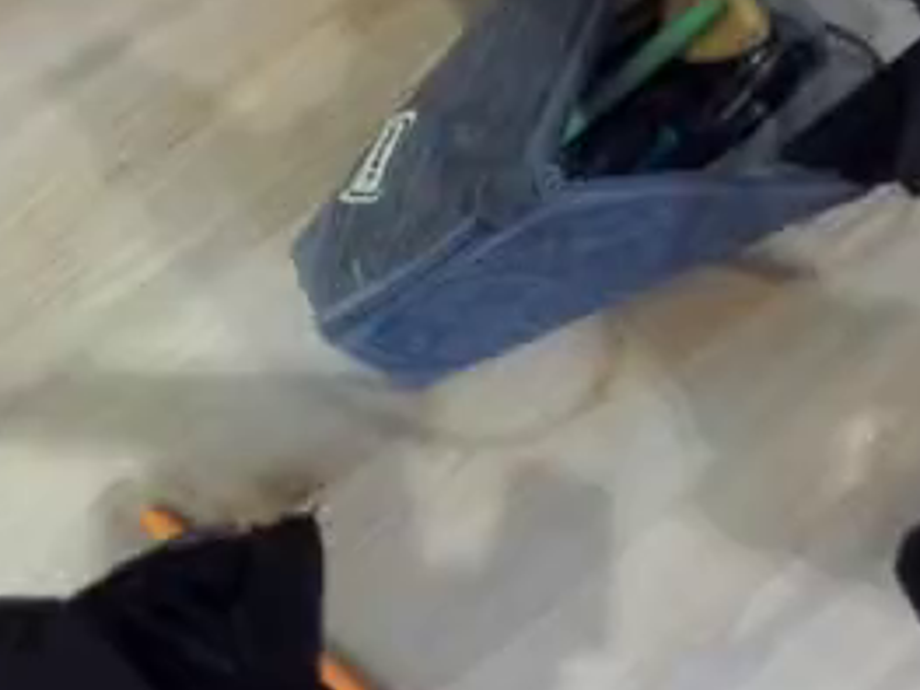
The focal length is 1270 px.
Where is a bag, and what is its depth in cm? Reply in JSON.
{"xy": [463, 250], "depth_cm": 41.6}
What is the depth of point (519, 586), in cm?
50.2
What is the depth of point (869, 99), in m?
0.402
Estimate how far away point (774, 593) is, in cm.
51.2
